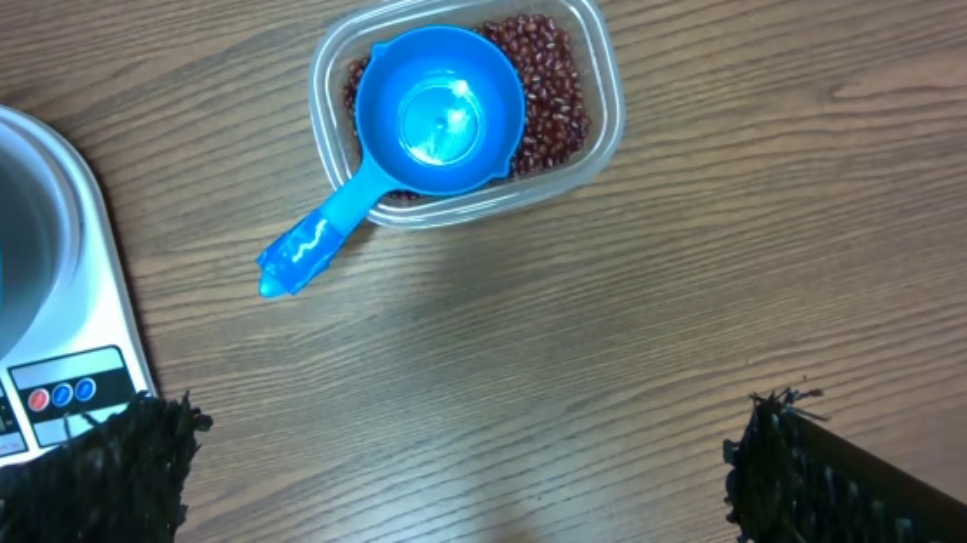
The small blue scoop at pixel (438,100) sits 9.8 inches from the gripper's fingertips.
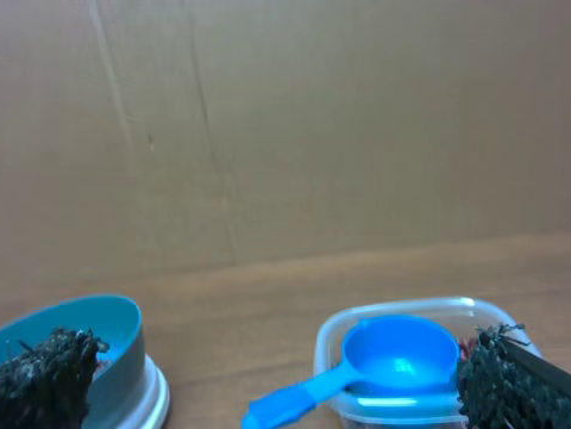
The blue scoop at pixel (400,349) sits 10.5 inches from the gripper's fingertips.
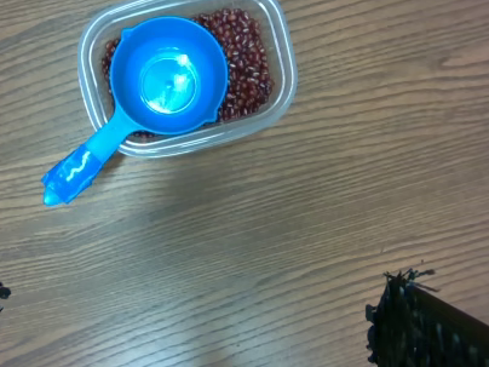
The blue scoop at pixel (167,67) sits 9.8 inches from the gripper's fingertips.
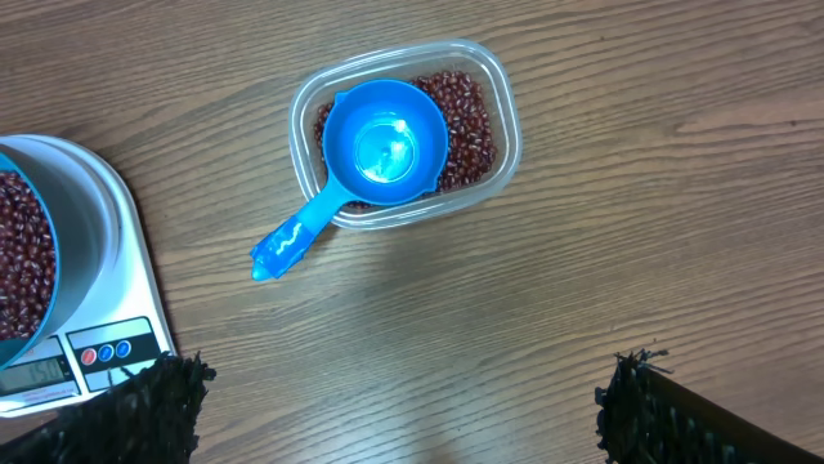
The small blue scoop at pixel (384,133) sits 9.8 inches from the gripper's fingertips.
